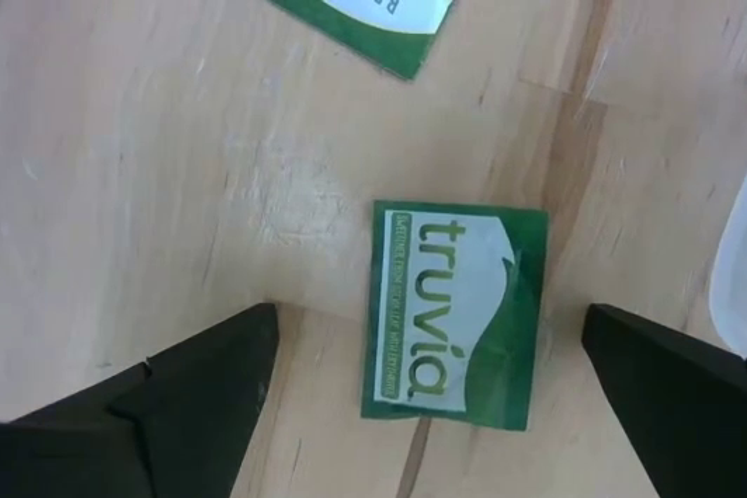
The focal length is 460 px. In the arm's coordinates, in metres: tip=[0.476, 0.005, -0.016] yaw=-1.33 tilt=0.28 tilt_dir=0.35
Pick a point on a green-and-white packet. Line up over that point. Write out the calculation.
Green-and-white packet: pixel (457, 316)
Spot straight below the gripper: (444, 331)
Gap right in the picture ≈ 0.003 m
Gap up in the picture ≈ 0.003 m
Picture right, in the arm's axes = (cos(yaw), sin(yaw)) = (cos(-1.33), sin(-1.33)) = (0.238, -0.971)
Picture up, in the arm's axes = (-sin(yaw), cos(yaw)) = (0.971, 0.238)
Move = gap right × picture right + gap up × picture up = 0.003 × (0.238, -0.971) + 0.003 × (0.971, 0.238) = (0.004, -0.002) m
Target = tip + move = (0.476, 0.005) + (0.004, -0.002) = (0.480, 0.003) m
Distance to move = √(0.004² + (-0.002)²) = 0.004 m
Already lined up (within 0.02 m)? 0.004 < 0.02, so yes
